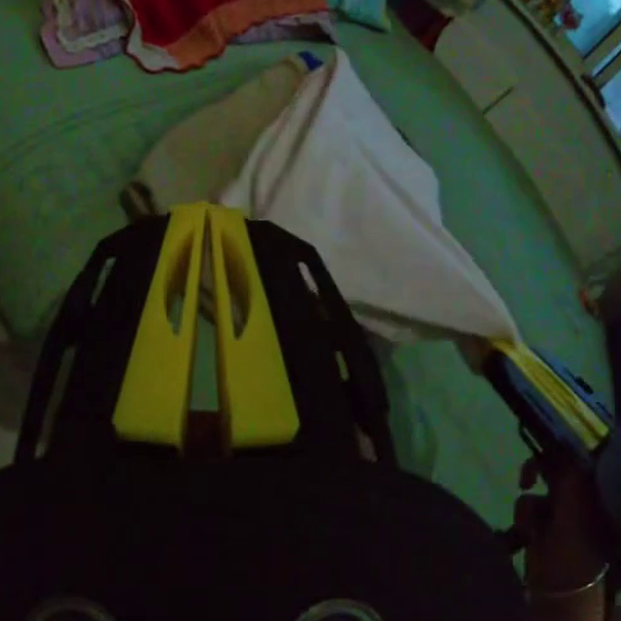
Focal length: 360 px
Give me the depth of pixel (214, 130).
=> 463 mm or so.
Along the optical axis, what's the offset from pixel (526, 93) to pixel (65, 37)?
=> About -1632 mm.
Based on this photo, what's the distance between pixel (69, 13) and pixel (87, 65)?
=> It comes to 106 mm.
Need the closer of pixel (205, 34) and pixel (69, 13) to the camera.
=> Pixel (69, 13), I think.
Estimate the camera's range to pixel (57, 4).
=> It's about 333 mm away.
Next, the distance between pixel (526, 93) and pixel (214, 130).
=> Best guess: 2529 mm.
